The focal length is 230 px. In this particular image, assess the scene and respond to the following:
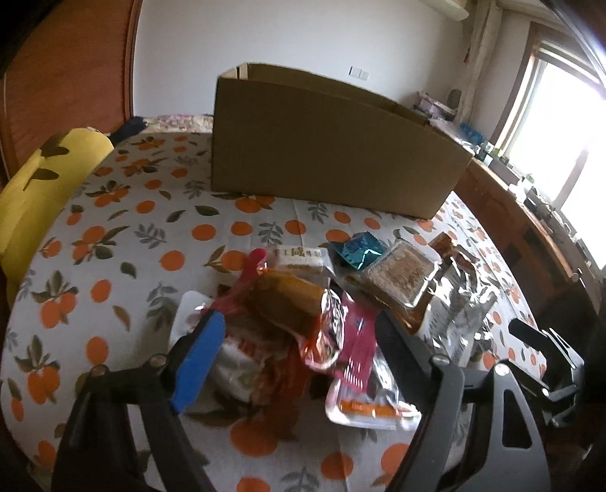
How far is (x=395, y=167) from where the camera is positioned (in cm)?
23.0

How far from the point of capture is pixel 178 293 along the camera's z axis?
148 millimetres

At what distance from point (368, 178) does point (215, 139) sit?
0.163m

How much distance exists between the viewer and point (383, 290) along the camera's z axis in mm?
169

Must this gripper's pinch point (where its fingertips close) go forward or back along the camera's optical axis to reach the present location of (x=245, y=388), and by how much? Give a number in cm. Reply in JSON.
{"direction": "back", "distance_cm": 2.4}

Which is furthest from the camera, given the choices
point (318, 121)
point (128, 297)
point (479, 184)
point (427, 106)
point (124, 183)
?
point (427, 106)

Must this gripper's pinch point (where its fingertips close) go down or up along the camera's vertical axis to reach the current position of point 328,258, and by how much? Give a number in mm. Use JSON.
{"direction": "up", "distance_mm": 29}

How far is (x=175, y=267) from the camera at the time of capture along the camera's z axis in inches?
6.31

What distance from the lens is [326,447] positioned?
102 mm

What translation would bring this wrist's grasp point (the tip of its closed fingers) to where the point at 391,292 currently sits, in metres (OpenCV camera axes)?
(0.069, -0.003, 0.038)

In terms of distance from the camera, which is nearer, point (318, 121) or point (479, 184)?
point (318, 121)

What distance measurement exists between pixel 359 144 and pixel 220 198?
0.150 m

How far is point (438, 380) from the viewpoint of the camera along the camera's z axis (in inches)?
2.38

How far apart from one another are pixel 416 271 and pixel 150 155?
1.164 ft

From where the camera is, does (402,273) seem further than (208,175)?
No

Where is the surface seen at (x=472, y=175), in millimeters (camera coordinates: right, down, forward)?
(1140, -510, 1187)

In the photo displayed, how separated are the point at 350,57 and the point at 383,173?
1.910 meters

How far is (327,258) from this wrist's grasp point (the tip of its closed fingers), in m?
0.067

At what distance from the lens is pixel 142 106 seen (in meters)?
1.355

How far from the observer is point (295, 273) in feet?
0.556

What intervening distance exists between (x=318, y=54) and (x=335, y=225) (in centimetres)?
189.7

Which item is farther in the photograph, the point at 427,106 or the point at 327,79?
the point at 427,106

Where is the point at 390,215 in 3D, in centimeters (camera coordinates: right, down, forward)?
(11.6, -4.7, 28.6)

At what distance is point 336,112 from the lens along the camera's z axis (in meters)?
0.176

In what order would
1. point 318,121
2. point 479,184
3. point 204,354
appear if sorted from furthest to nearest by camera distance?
point 479,184
point 318,121
point 204,354

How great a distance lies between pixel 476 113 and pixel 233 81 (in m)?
2.236

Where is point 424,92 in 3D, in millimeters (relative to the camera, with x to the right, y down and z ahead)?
(1170, -1521, 1606)
